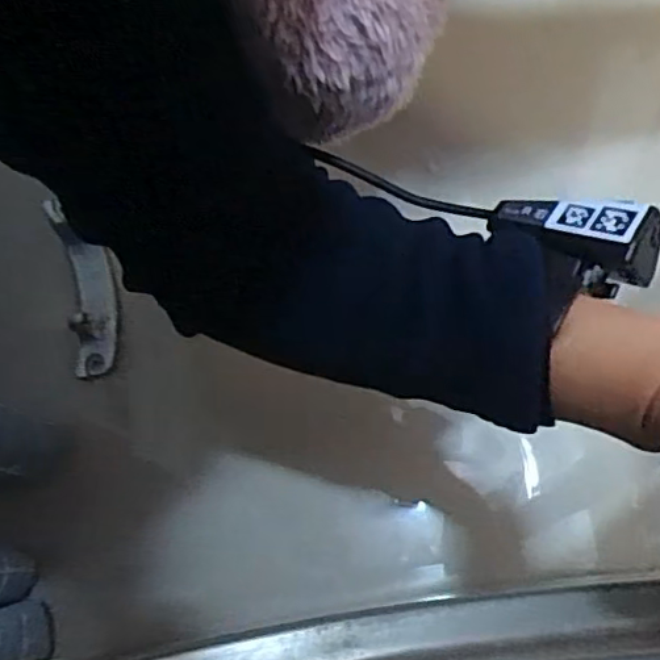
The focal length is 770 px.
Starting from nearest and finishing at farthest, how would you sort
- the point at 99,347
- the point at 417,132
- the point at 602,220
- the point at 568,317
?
the point at 568,317 → the point at 602,220 → the point at 99,347 → the point at 417,132

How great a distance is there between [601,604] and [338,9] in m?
0.261

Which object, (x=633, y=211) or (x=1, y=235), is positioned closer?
(x=633, y=211)

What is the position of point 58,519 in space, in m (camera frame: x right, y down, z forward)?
(-0.221, 0.155, 0.629)

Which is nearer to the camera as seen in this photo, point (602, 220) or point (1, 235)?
point (602, 220)

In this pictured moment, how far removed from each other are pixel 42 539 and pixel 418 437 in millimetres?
384

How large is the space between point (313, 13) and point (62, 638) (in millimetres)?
456

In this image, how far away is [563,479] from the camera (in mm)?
676

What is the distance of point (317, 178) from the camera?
0.381 m

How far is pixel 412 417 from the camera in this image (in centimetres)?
81.3

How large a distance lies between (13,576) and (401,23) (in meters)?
0.413

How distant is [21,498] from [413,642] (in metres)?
0.354

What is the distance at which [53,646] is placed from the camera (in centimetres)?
52.3

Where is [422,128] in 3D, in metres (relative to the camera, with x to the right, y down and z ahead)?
(0.091, -0.196, 0.758)

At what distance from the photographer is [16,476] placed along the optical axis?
576mm

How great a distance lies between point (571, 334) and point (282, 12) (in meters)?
0.161

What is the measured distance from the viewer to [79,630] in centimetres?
57.5

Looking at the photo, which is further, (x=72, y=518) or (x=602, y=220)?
(x=72, y=518)

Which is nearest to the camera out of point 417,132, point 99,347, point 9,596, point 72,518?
point 9,596

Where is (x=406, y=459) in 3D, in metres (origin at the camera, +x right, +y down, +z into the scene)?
(0.079, 0.132, 0.784)

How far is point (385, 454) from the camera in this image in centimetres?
77.2

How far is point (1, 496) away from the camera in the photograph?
53.4cm

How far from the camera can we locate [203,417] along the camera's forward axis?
754mm
